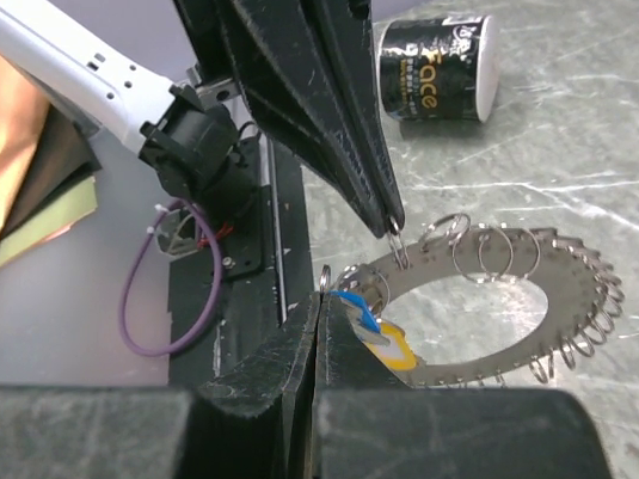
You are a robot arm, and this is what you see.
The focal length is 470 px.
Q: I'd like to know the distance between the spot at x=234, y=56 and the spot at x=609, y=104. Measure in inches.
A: Just about 16.8 in.
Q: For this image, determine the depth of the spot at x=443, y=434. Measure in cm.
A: Somewhere near 3.1 cm.
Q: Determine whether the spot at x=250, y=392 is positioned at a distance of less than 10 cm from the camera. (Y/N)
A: Y
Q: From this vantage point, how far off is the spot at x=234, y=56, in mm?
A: 174 mm.
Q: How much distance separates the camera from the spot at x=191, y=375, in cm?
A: It's 45.1 cm away.
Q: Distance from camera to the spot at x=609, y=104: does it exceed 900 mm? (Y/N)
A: N
